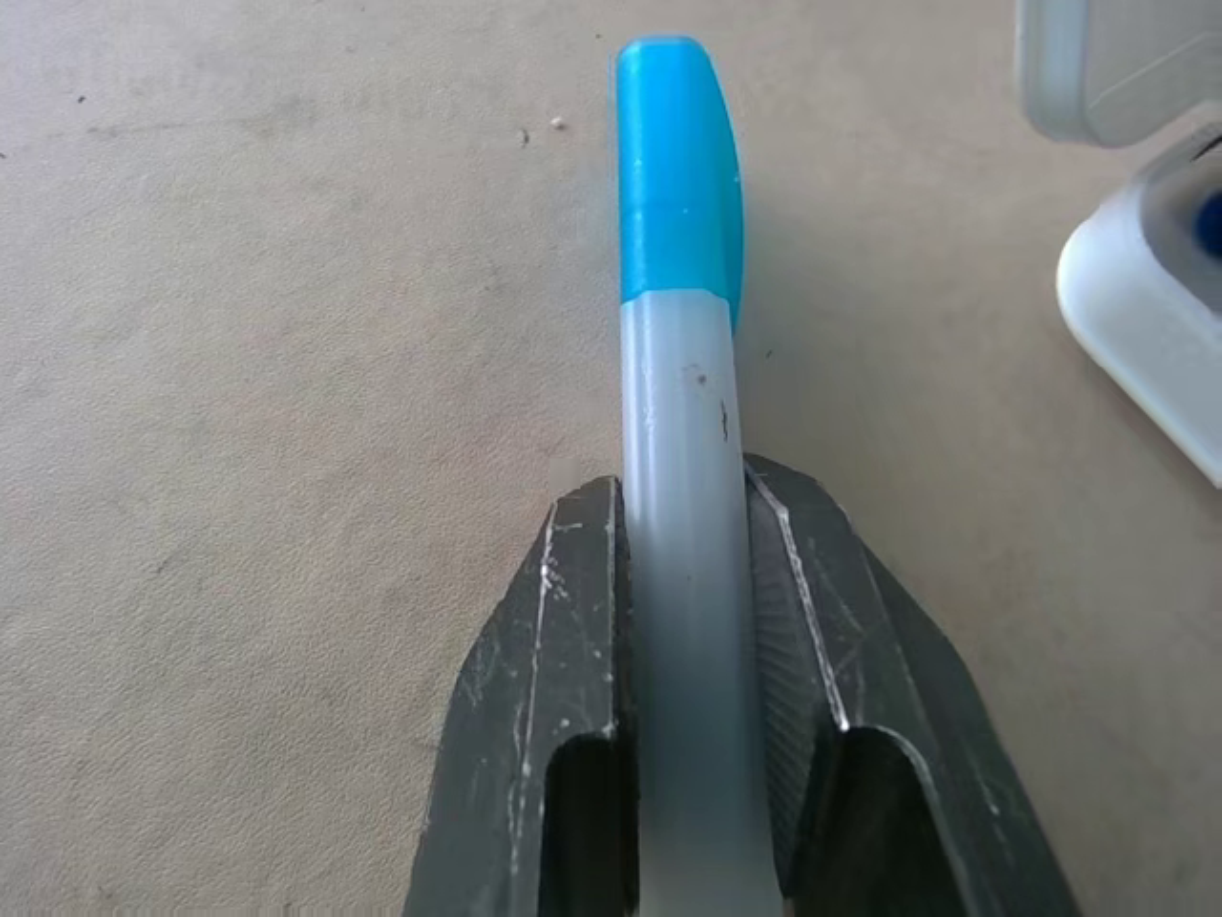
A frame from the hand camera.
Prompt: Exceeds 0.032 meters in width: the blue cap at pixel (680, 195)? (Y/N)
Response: N

